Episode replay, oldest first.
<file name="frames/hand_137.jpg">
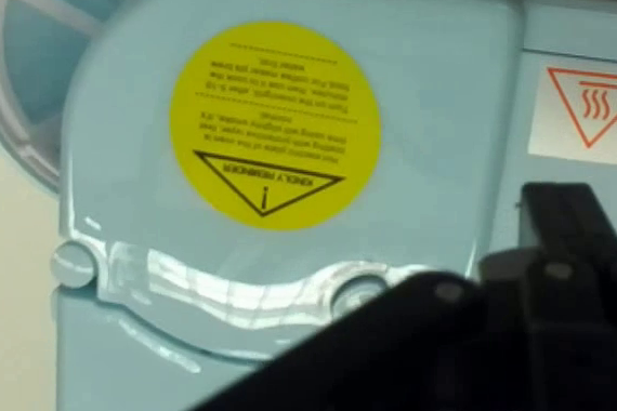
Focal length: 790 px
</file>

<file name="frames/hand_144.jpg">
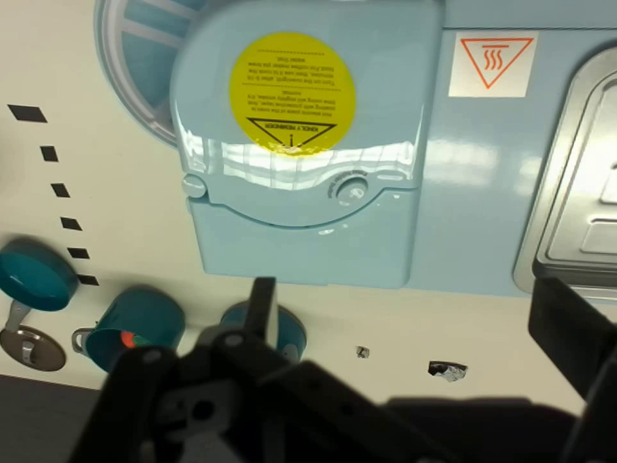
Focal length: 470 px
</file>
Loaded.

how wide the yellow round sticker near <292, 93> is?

approx. 6.5 cm

